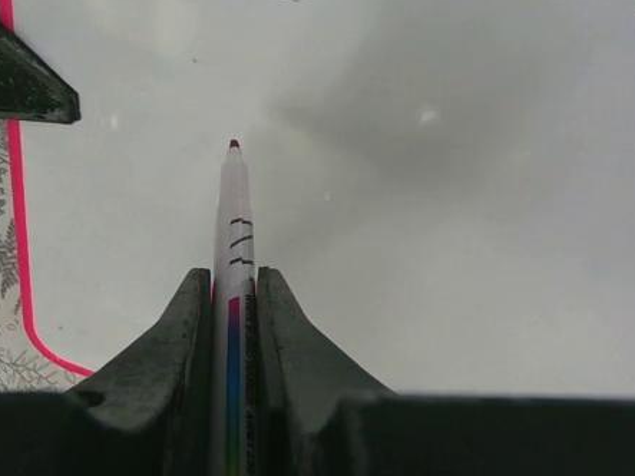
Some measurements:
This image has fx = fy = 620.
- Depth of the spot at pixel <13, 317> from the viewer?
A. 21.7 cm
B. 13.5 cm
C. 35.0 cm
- C. 35.0 cm
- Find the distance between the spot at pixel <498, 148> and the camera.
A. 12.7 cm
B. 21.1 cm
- B. 21.1 cm
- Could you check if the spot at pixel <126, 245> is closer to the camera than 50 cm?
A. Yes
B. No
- A. Yes
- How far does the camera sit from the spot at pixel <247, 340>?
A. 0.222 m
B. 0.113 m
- B. 0.113 m
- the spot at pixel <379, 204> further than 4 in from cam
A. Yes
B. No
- A. Yes
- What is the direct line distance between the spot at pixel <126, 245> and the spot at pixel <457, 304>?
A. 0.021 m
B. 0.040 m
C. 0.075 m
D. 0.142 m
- D. 0.142 m
